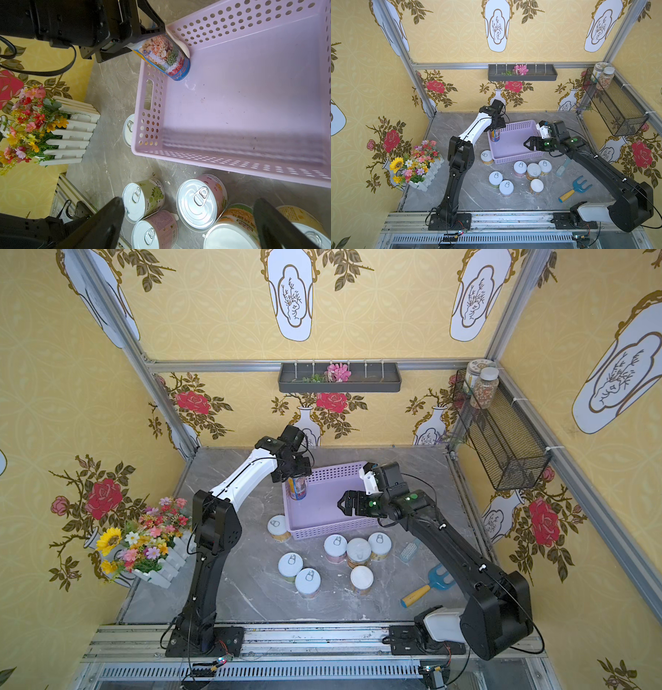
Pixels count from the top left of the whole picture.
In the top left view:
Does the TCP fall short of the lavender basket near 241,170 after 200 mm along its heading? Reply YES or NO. NO
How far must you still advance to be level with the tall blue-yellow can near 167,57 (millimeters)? 252 mm from the fingertips.
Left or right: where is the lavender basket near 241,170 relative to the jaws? Going by the photo, right.
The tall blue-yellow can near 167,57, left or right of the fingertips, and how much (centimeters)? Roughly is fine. About 4 cm left.
